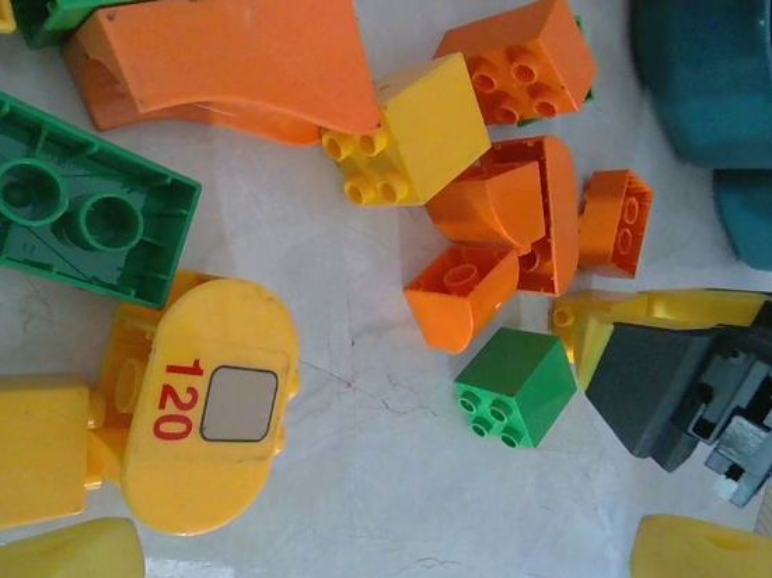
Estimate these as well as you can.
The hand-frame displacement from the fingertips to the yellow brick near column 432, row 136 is 0.6 in to the right, 2.1 in up and 4.2 in forward.
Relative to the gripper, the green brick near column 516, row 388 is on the right.
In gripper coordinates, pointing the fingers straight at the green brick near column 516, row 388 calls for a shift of 2.1 in to the right and 1.7 in down.
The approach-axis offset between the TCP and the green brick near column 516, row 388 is 4.7 in.
